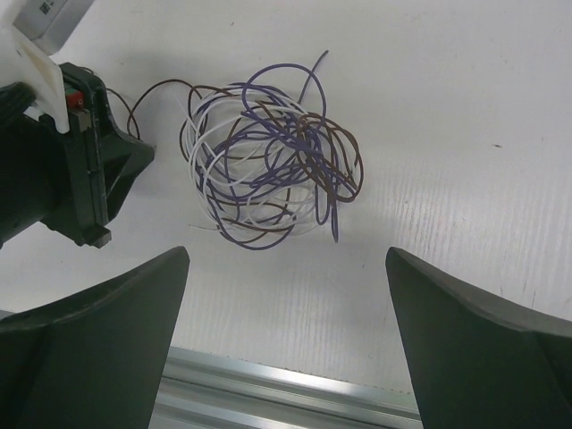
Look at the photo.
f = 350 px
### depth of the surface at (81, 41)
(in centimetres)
29.3 centimetres

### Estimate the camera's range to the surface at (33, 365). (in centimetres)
6.1 centimetres

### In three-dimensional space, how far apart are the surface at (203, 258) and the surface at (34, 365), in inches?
8.4 inches

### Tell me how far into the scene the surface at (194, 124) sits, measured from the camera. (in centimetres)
27.5 centimetres

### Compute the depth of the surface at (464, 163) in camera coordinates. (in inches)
9.4 inches

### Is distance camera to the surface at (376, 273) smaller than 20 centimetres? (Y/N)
N

